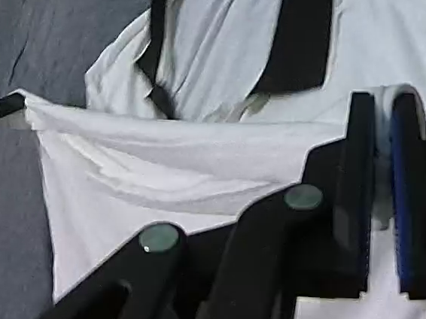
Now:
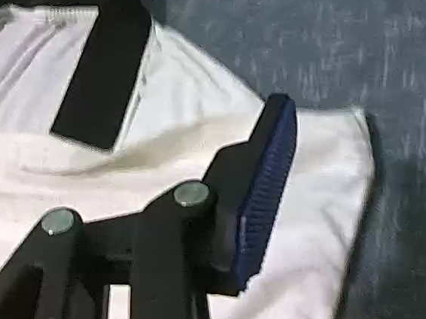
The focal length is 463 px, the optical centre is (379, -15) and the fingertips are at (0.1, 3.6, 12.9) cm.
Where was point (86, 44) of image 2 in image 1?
out of view
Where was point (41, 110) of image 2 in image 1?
[252, 52]
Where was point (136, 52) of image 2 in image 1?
out of view
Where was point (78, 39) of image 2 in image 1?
out of view
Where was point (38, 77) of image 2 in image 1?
[240, 26]
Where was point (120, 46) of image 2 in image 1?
out of view
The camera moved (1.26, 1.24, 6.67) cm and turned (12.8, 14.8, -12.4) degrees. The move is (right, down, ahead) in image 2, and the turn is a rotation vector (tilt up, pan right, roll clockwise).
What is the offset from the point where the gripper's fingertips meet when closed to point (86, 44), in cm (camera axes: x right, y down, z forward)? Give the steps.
Same point in image 1: out of view, so can't triangulate
Depth: about 22.4 cm
Right of the camera: about -16.7 cm
Down from the camera: about 3.4 cm
Offset = (right, down, depth) - fingertips = (-16.7, 3.4, 22.4) - (0.1, 3.6, 12.9) = (-16.8, -0.2, 9.5) cm
Would the fingertips close on that exact spot? no
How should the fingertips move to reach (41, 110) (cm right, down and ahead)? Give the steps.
Same point in image 1: (252, 52)
Lens distortion: too large to triangulate
Depth: about 21.6 cm
Right of the camera: about -20.4 cm
Down from the camera: about 7.6 cm
Offset = (right, down, depth) - fingertips = (-20.4, 7.6, 21.6) - (0.1, 3.6, 12.9) = (-20.5, 4.0, 8.7) cm
Would the fingertips close on that exact spot? no
